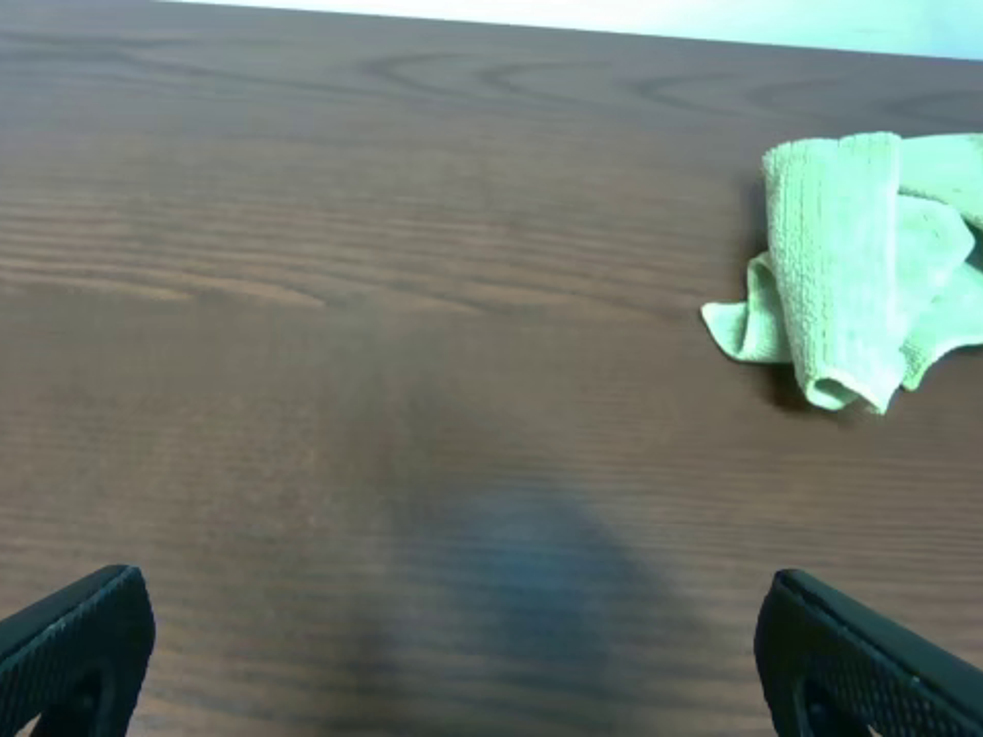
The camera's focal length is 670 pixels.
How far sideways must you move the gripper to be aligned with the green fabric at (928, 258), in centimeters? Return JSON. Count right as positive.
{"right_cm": 21.5}
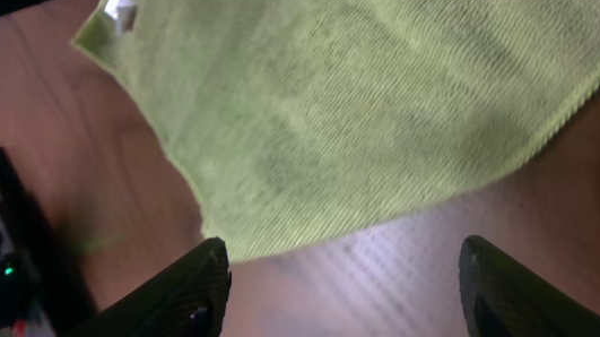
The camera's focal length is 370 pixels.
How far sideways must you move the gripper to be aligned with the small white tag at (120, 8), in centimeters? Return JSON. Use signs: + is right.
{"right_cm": -17.9}
